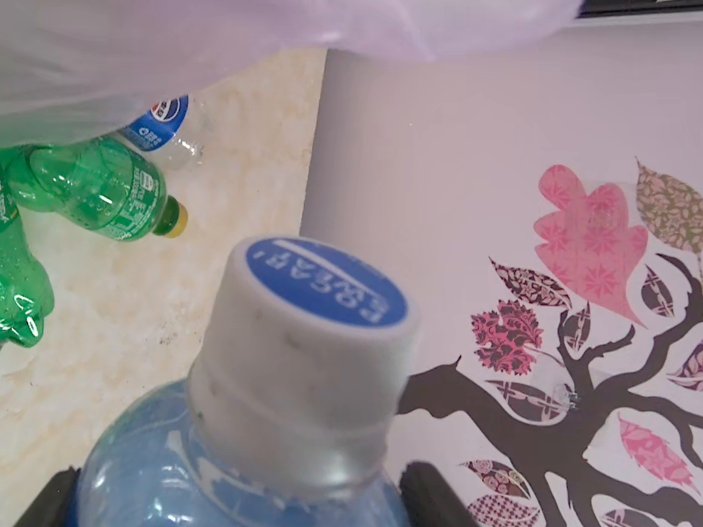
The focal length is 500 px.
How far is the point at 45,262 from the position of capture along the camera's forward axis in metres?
0.318

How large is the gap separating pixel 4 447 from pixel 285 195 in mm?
427

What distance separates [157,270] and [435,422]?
0.438m

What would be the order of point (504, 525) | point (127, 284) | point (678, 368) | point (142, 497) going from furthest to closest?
point (504, 525), point (678, 368), point (127, 284), point (142, 497)

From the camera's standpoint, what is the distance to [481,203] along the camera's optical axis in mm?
707

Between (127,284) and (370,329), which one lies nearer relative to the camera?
(370,329)

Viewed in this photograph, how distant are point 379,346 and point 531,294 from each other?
65.4cm

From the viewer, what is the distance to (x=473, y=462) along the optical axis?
70.5 cm

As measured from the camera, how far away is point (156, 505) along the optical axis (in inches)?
2.71

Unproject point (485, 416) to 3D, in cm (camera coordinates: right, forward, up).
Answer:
(15.6, 70.1, -17.4)

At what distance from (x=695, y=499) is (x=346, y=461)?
0.690 m

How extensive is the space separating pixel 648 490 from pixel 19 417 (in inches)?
25.32

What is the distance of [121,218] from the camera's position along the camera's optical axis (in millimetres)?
312

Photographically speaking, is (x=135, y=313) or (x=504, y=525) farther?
(x=504, y=525)

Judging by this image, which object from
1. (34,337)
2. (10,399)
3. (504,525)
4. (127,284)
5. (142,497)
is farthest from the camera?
(504,525)

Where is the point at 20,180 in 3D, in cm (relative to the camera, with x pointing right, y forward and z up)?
(-19.1, 25.2, 4.4)

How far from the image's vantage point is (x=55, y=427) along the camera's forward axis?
0.353 m

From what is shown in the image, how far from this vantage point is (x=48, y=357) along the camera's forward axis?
334 mm

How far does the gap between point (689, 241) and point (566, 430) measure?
237 millimetres

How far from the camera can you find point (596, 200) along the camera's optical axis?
67.0 cm

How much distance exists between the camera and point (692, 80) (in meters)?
0.645

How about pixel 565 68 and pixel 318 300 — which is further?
pixel 565 68

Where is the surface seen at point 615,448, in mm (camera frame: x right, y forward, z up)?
(279, 660, -187)
